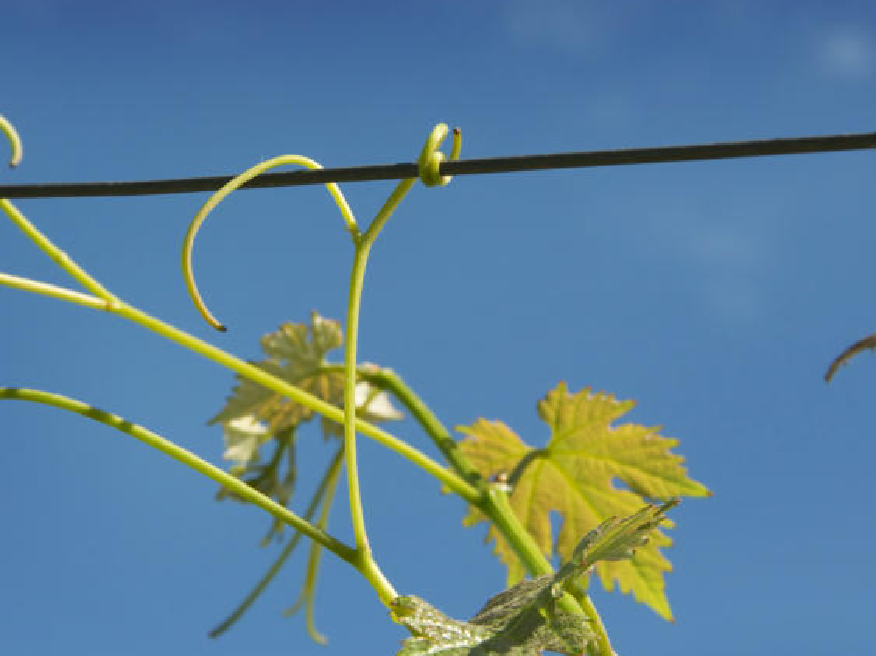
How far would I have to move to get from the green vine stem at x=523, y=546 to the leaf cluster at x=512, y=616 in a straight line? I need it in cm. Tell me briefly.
It comes to 6.7 cm.

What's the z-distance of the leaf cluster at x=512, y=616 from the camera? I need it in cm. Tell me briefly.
Approximately 31.1 cm.

